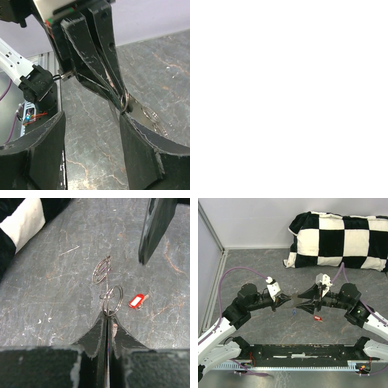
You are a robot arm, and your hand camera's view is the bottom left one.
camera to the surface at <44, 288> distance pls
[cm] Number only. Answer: 47.5
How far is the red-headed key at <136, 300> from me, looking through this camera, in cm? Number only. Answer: 41.5
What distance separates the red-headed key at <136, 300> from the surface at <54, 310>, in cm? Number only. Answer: 20.7
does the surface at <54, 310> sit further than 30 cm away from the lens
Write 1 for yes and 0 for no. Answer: 1
